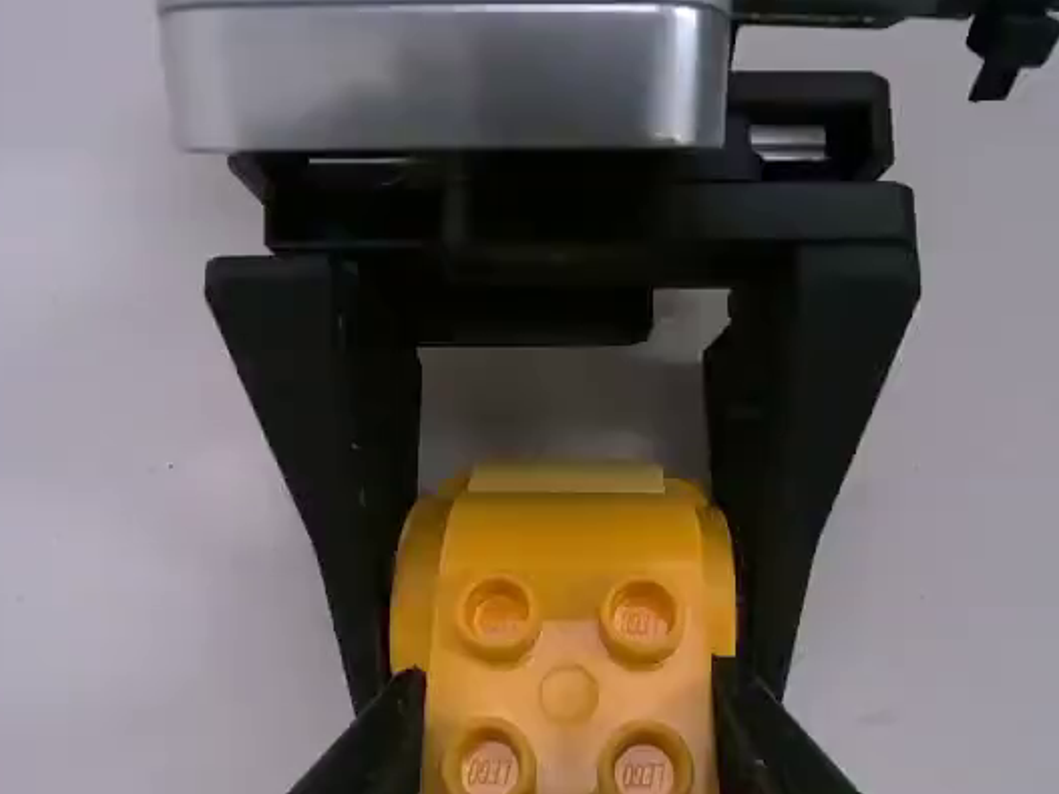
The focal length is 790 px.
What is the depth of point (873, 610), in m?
0.155
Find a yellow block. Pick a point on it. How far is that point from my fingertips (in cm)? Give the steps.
Where the fingertips would meet: at (571, 706), depth ≈ 9.5 cm
Yellow block: at (561, 610), depth ≈ 9.0 cm
Forward = object depth - fingertip depth = 9.0 - 9.5 = -0.5 cm
Right of the fingertips ≈ -0.1 cm
Down from the fingertips ≈ -1.3 cm
Total distance = √(forward² + right² + down²) = √((-0.5)² + (-0.1)² + (-1.3)²) = 1.4 cm
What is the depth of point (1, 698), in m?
0.148
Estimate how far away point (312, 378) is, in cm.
11.3
